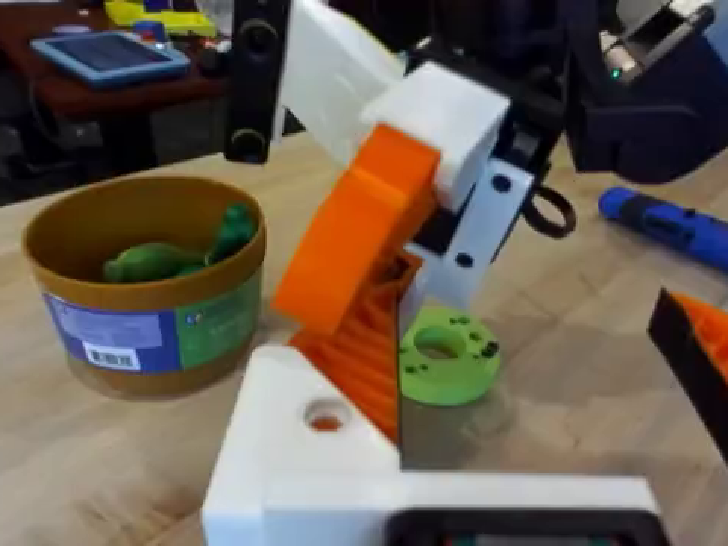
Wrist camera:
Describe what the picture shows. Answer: A white and orange robotic gripper is over a wooden table with a brown tub holding green objects, a green ring-shaped object and a blue cylindrical item.
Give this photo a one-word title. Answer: Robotics
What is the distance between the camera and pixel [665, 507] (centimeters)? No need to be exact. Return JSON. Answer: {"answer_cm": 30}
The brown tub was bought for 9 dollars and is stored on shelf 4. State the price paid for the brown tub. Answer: The brown tub cost 9 dollars.
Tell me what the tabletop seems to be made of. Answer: The tabletop seems to be made of light-coloured wood.
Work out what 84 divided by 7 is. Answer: It is 12.
